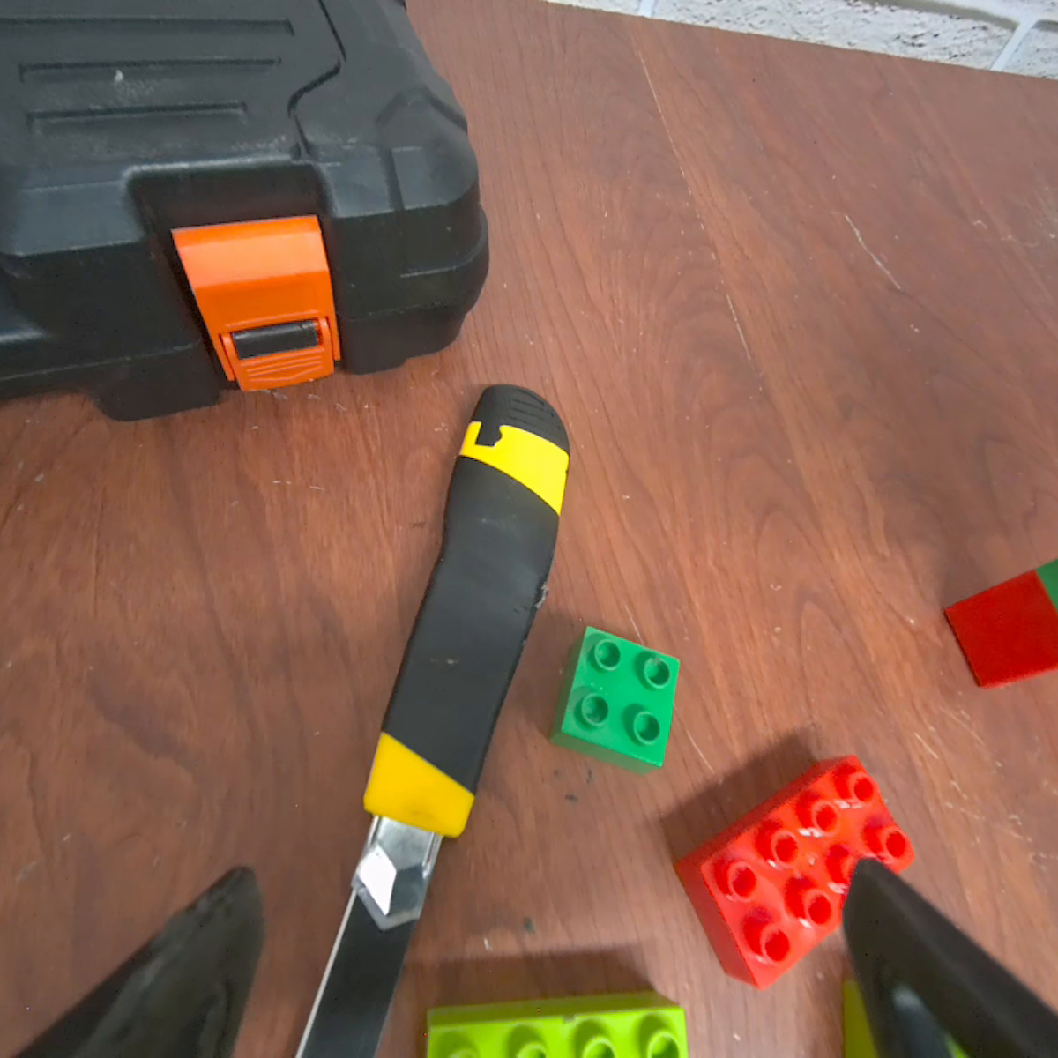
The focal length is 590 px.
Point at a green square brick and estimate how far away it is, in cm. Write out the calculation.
Position in the image: (622, 677)
Edge pixels: (564, 682), (671, 719)
Size in pixels = √((671 − 564)² + (719 − 682)²) = 113 px
Real size ≈ 3.3 cm
Distance from the camera = focal length × real size ÷ size in pixels = 590 × 3.3 ÷ 113 = 17.2 cm
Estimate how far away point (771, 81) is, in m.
0.37
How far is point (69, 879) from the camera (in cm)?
14.8
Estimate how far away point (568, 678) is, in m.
0.18
